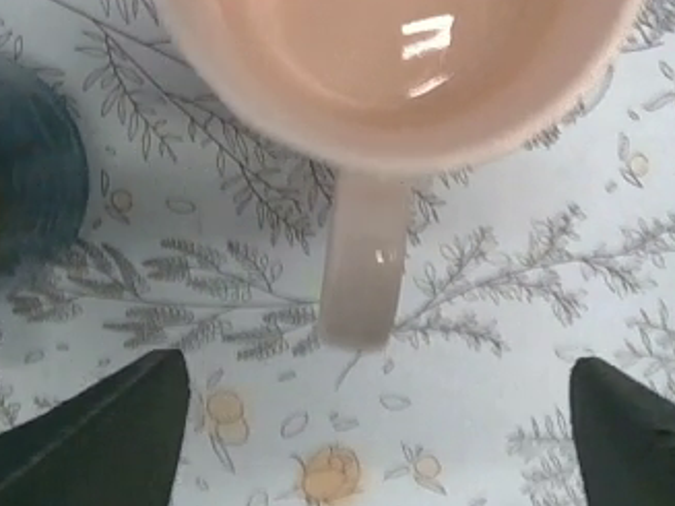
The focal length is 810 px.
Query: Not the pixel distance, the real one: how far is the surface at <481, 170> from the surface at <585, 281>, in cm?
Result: approximately 4.5 cm
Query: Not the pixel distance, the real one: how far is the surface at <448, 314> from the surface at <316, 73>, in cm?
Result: approximately 7.8 cm
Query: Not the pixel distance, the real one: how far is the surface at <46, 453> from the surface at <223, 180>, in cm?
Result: approximately 14.1 cm
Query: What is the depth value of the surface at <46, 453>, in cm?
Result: approximately 9.6 cm
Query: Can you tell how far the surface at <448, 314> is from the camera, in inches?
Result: approximately 9.3 in
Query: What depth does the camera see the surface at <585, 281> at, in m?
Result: approximately 0.234 m
